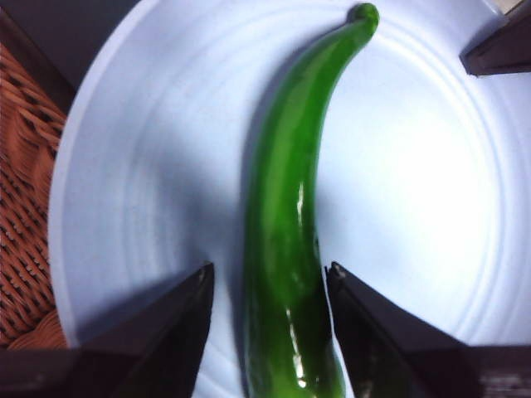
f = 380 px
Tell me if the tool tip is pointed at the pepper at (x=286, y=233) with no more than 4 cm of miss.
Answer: yes
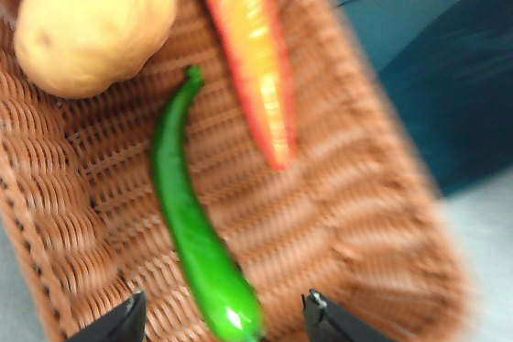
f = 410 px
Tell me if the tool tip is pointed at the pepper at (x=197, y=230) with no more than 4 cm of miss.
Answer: yes
